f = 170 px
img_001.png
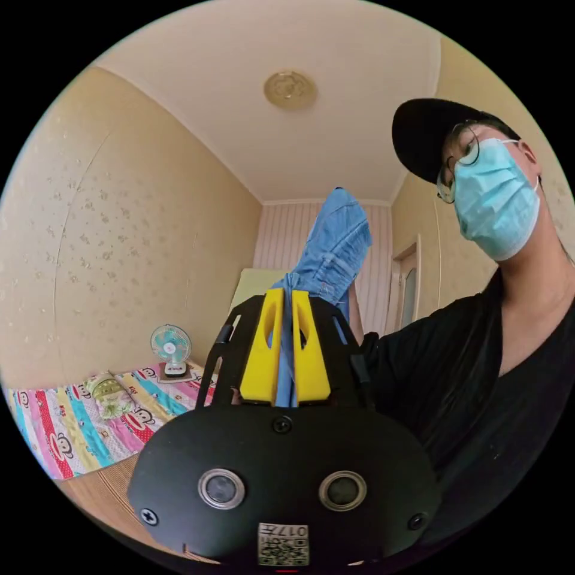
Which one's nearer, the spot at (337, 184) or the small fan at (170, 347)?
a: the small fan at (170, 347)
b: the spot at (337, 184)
a: the small fan at (170, 347)
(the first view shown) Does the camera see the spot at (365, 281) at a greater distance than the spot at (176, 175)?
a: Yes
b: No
a: Yes
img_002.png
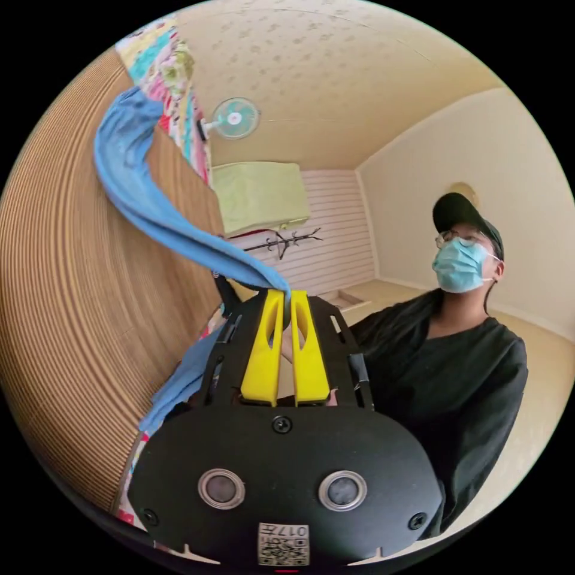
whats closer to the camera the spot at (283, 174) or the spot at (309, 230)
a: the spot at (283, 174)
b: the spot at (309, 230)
a: the spot at (283, 174)
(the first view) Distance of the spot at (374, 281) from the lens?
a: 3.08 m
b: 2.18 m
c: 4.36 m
b: 2.18 m
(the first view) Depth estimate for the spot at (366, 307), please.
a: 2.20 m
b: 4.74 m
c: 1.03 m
a: 2.20 m
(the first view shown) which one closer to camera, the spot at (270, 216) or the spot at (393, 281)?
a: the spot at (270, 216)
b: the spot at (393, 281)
b: the spot at (393, 281)
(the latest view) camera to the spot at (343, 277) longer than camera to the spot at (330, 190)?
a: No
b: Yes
b: Yes
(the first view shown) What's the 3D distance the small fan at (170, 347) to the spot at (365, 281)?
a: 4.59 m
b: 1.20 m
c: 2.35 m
c: 2.35 m
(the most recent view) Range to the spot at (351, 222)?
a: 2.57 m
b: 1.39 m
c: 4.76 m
a: 2.57 m
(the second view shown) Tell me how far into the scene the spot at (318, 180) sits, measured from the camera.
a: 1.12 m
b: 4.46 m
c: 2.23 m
c: 2.23 m
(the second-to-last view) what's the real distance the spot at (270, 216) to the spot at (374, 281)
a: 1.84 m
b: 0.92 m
a: 1.84 m
